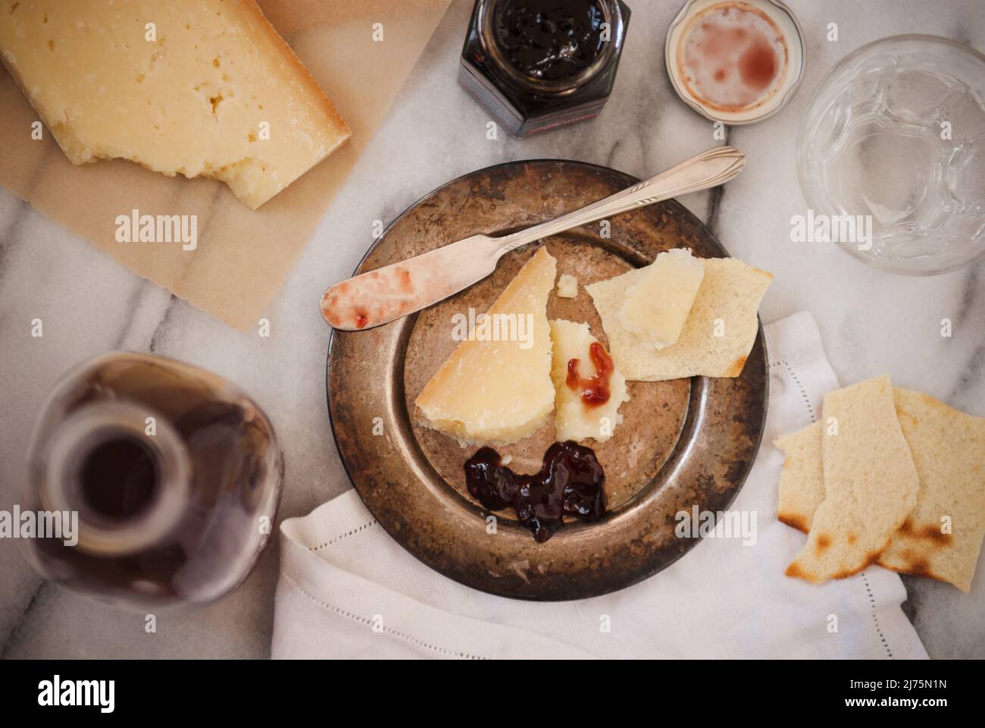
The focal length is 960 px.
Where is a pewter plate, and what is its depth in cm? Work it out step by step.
Pixel: (640, 451)
Endpoints: (445, 184), (623, 587)
Span in pixels = sqrt((623 - 445)^2 + (587 - 184)^2) = 441 px
Actual span: about 16.6 cm
Depth = focal length * actual span / span in pixels = 960 * 16.6 / 441 = 36.1 cm
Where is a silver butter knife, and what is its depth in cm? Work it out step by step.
Pixel: (486, 251)
Endpoints: (324, 315), (744, 156)
Span in pixels = sqrt((744 - 324)^2 + (315 - 156)^2) = 449 px
Actual span: about 16.6 cm
Depth = focal length * actual span / span in pixels = 960 * 16.6 / 449 = 35.5 cm
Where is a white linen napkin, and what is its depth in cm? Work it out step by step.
Pixel: (640, 619)
Endpoints: (276, 613), (896, 574)
Span in pixels = sqrt((896 - 276)^2 + (613 - 574)^2) = 621 px
Actual span: about 24.2 cm
Depth = focal length * actual span / span in pixels = 960 * 24.2 / 621 = 37.4 cm
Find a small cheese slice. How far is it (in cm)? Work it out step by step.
Pixel: (499, 366)
Endpoints: (460, 441), (552, 258)
Span in pixels = sqrt((552 - 460)^2 + (441 - 258)^2) = 205 px
Actual span: about 7.6 cm
Depth = focal length * actual span / span in pixels = 960 * 7.6 / 205 = 35.6 cm
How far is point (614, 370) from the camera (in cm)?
36.7
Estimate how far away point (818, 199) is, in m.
0.383
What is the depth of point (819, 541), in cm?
37.0
